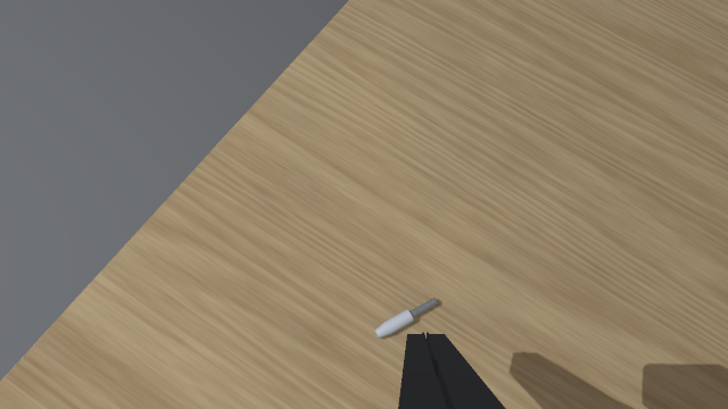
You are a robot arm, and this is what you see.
Pixel <626, 369> and the plug at <403, 319> sit about 5.4 in from each other.
The distance between the lens and pixel <668, 149> is 11.2 in.
Between pixel <626, 369> and pixel <561, 186>, the one that lies farther from the camera is pixel <561, 186>.
